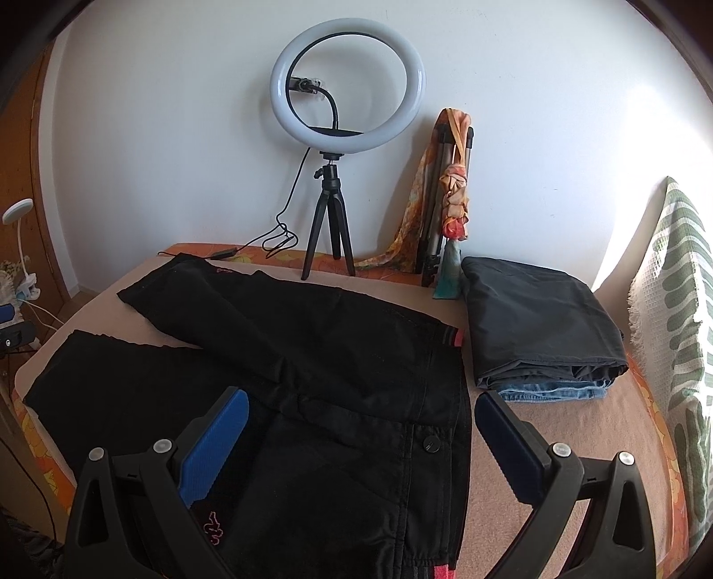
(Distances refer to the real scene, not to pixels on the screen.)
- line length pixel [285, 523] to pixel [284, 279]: 40.9 cm
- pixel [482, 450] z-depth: 24.2 cm
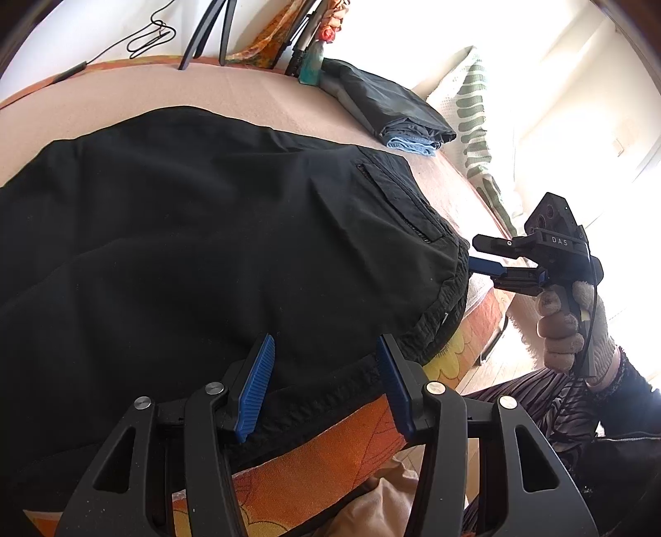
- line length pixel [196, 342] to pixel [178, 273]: 3.7 cm
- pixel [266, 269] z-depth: 14.0 cm
